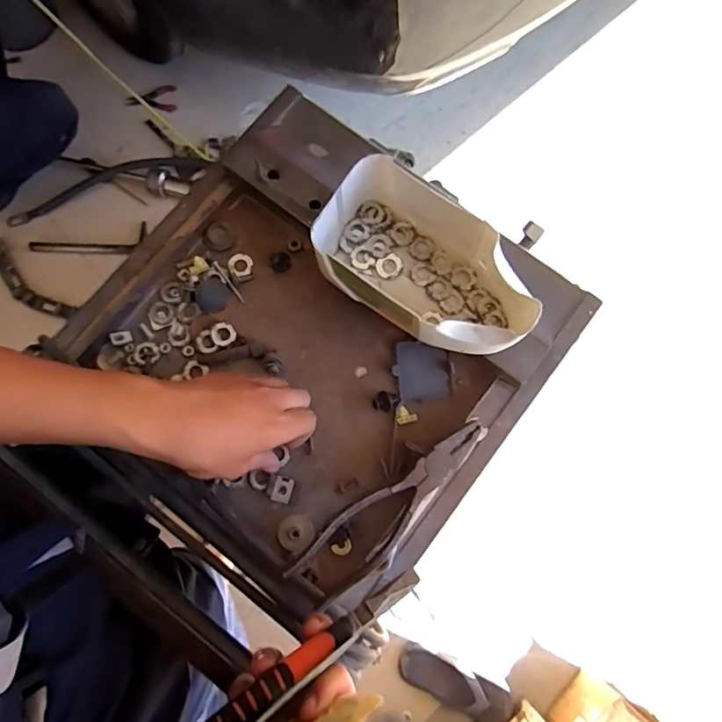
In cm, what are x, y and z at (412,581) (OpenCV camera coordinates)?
(3.8, 16.1, 36.2)

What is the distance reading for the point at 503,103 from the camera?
157.7 cm

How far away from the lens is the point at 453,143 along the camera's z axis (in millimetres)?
1552

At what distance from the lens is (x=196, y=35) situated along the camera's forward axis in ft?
3.812

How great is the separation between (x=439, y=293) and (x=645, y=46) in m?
1.932

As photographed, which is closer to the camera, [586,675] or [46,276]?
[586,675]

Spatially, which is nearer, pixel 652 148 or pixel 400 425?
pixel 400 425

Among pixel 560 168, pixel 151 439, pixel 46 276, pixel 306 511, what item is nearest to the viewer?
pixel 151 439

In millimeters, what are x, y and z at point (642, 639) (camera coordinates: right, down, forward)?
(735, 728, 1295)

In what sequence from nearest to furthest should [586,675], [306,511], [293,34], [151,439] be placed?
[151,439] → [306,511] → [293,34] → [586,675]

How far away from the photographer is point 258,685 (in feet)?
0.991

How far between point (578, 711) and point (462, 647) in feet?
0.896

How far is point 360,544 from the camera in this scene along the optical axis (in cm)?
43.1

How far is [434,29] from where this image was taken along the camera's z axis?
3.988ft

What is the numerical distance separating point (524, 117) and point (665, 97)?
0.606m

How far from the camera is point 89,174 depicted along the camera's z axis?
141.2cm

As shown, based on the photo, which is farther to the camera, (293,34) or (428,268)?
(293,34)

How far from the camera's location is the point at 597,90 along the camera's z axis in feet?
5.537

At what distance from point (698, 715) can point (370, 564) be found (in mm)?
1325

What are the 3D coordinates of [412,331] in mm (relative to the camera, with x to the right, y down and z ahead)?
(42, -24, 407)

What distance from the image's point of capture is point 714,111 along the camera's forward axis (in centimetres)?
185.2

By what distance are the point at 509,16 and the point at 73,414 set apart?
1389 millimetres

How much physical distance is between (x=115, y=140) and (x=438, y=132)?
980 millimetres
